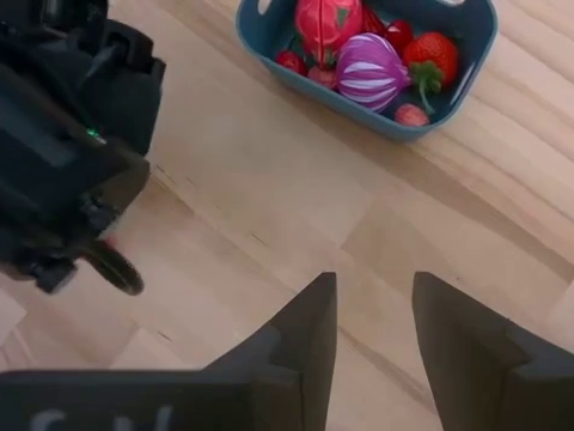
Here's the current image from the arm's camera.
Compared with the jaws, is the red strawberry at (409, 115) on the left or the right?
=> right
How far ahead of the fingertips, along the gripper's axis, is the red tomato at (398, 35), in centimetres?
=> 21.6
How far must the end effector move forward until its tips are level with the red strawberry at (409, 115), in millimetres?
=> 189
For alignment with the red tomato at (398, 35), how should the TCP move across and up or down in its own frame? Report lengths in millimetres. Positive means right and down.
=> 29, -82
